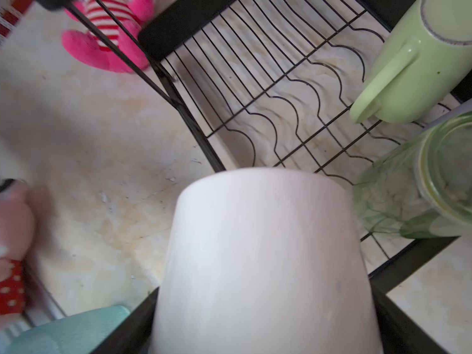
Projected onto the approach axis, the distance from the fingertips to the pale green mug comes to 0.140 m.
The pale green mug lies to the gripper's right.
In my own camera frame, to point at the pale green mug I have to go up.
